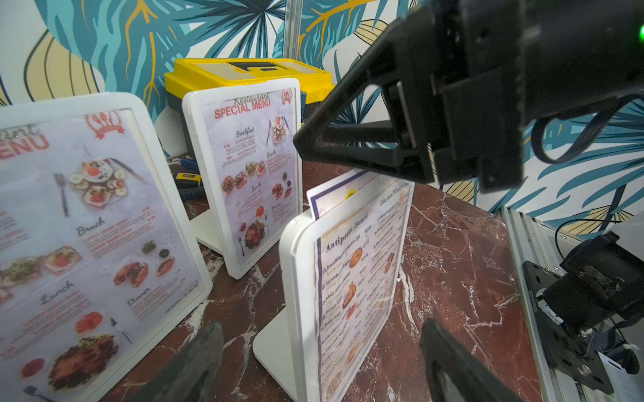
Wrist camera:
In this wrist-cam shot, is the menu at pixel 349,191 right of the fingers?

yes

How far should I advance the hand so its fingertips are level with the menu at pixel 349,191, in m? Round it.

0.05 metres

